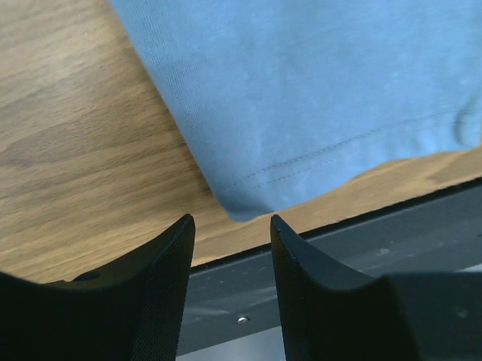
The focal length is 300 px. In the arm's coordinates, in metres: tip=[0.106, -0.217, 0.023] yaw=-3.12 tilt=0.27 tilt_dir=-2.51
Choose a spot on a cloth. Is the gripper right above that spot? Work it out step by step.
Cloth: pixel (291, 95)
Going straight down, the gripper lands at: (229, 219)
Offset right in the image ≈ 0.027 m
Offset up in the image ≈ 0.062 m
Image right, in the arm's axes = (cos(yaw), sin(yaw)) = (cos(-3.12), sin(-3.12)) = (-1.000, -0.022)
Image up, in the arm's axes = (-sin(yaw), cos(yaw)) = (0.022, -1.000)
Move = offset right · image right + offset up · image up = 0.027 · (-1.000, -0.022) + 0.062 · (0.022, -1.000) = (-0.026, -0.063) m
Target = tip + move = (0.106, -0.217) + (-0.026, -0.063) = (0.080, -0.280) m
Distance to move = √((-0.026)² + (-0.063)²) = 0.068 m
Lined up (within 0.02 m)? 0.068 ≥ 0.02, so no
